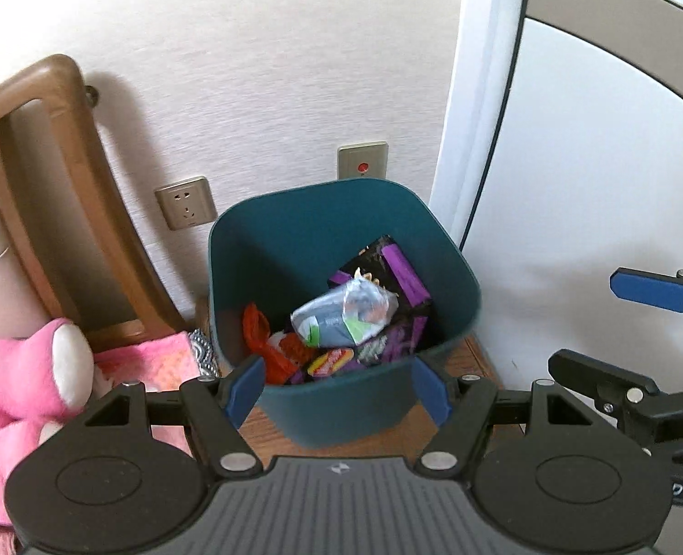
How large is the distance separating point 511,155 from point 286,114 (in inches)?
13.40

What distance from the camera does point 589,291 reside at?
14.57 inches

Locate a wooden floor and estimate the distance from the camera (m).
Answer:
[471, 359], 0.527 m

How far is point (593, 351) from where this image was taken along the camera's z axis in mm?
375

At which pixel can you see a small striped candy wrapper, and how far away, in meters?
(331, 362), 0.372 meters

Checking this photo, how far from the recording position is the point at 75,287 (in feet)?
1.427

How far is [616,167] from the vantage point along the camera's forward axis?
0.282 meters

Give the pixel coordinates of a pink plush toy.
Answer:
(27,377)

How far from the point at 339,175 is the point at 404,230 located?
202mm

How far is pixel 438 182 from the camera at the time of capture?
1.972ft

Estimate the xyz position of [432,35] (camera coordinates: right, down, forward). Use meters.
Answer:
(0.127, -0.342, 0.389)

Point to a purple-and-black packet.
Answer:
(402, 276)

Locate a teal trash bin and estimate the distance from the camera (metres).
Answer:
(343, 267), 0.449 metres

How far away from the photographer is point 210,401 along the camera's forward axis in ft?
0.275

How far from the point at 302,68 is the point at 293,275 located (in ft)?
0.898

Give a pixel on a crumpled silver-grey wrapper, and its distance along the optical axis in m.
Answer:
(343, 315), 0.370 m

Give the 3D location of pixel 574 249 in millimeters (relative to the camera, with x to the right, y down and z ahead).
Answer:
(312, -38, 387)

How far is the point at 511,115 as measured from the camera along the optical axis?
43.2 cm

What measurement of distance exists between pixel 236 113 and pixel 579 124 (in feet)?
1.440

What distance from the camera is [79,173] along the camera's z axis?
0.293 meters

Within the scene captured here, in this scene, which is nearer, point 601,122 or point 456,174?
point 601,122

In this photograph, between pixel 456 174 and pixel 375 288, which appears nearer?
pixel 375 288

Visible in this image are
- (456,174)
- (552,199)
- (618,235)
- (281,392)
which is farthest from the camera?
(456,174)
